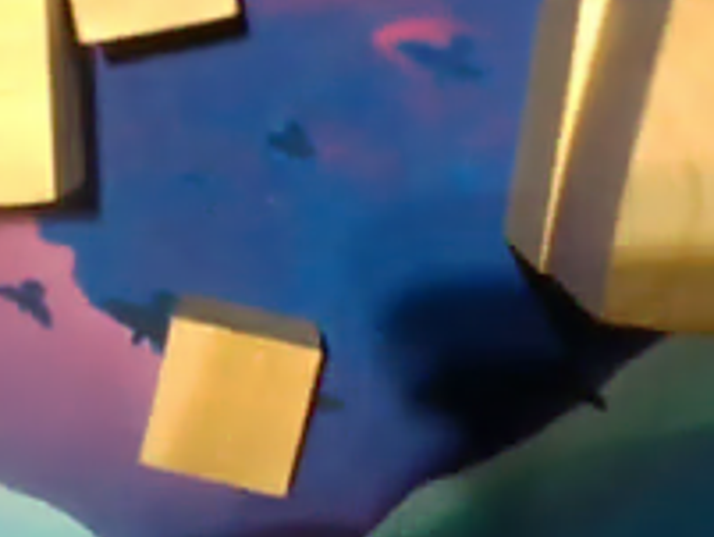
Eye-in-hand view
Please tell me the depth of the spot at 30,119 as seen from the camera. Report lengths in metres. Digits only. 0.277
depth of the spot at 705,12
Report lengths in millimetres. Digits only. 231
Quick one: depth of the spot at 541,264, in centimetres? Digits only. 28.5
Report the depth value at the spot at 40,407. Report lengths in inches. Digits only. 13.2
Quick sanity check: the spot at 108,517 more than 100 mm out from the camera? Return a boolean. True
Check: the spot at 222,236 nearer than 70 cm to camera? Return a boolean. True
